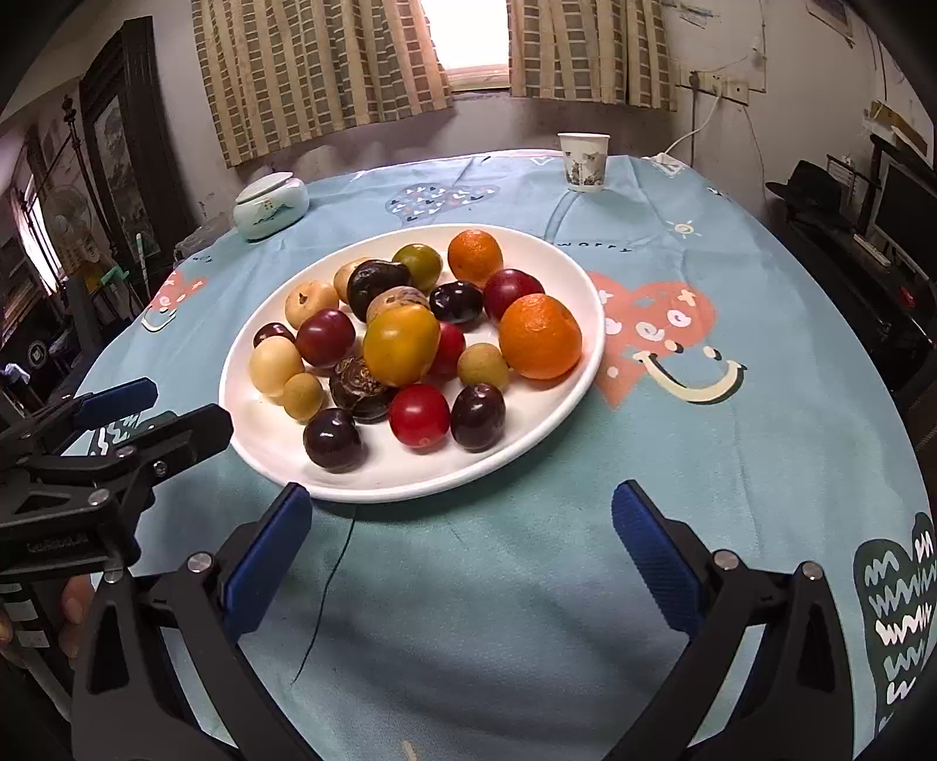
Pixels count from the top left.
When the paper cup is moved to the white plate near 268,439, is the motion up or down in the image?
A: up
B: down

B

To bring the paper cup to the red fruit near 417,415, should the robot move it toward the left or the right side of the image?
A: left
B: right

A

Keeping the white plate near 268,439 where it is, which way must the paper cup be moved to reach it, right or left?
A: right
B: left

B

